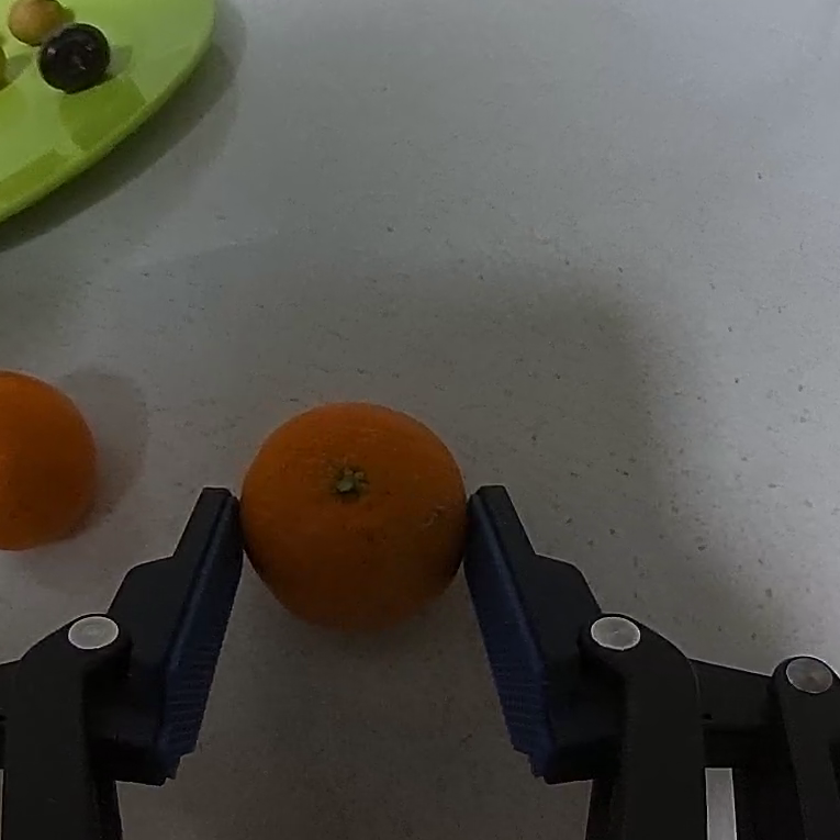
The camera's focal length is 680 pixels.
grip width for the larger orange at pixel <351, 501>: 3.7 centimetres
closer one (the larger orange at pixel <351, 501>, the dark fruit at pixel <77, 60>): the larger orange
